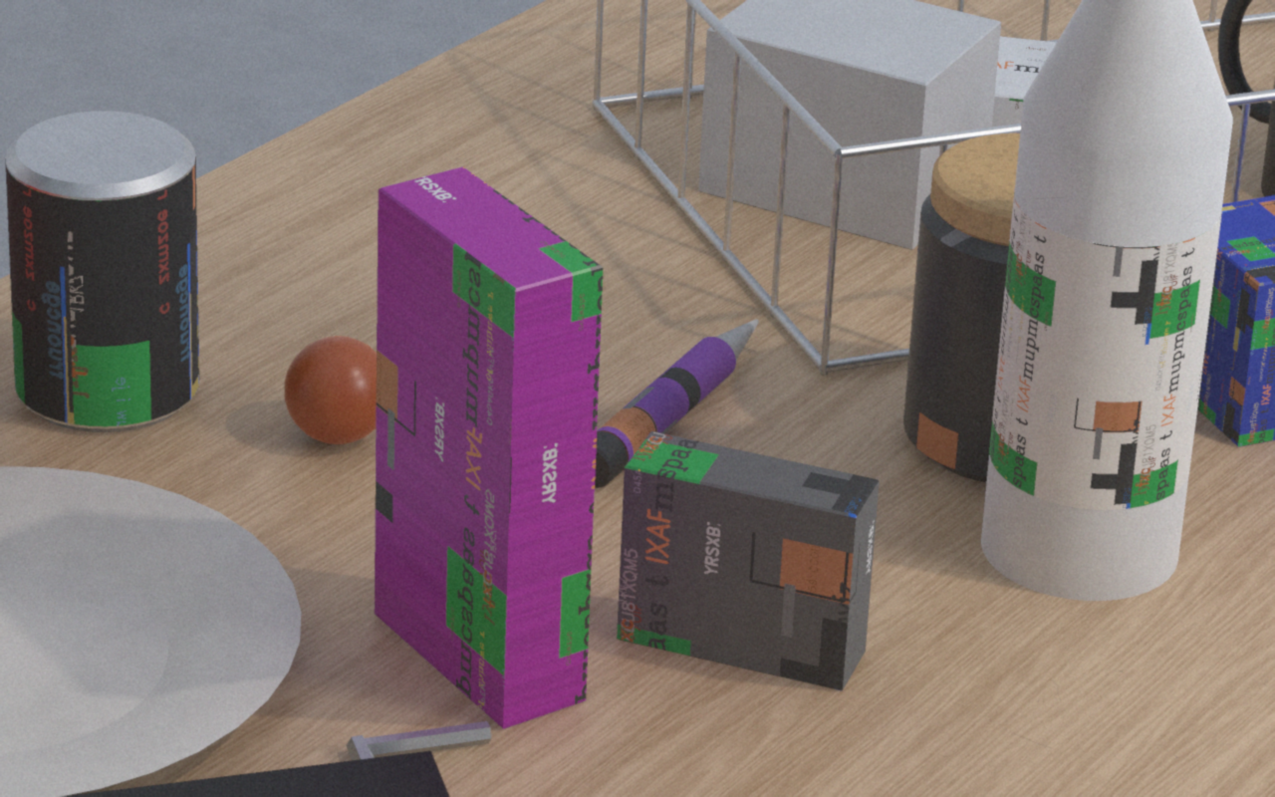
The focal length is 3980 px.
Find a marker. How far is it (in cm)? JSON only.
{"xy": [667, 399], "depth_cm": 159.0}
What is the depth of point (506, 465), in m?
1.359
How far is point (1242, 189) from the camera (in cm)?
181.7
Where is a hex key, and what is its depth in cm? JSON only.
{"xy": [419, 740], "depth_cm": 139.3}
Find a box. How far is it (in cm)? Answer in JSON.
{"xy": [485, 442], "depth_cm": 136.8}
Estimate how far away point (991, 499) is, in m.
1.514
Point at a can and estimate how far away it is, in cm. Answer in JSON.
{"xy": [104, 270], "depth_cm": 154.3}
